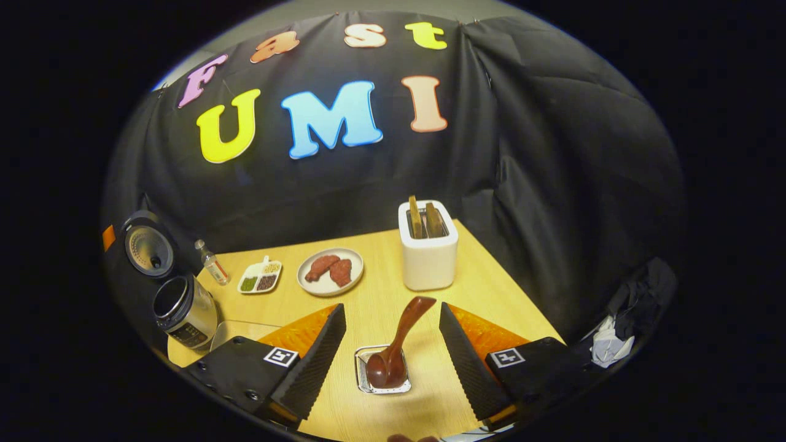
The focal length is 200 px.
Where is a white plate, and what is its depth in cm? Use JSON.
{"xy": [326, 289], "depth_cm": 48.1}
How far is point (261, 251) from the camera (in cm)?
68.8
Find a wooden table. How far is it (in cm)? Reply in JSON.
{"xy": [479, 269], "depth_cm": 48.7}
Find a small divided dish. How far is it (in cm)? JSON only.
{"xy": [260, 276], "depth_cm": 52.3}
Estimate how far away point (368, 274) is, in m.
0.532
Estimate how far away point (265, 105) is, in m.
0.485
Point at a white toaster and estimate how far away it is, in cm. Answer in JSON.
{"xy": [428, 255], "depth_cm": 39.0}
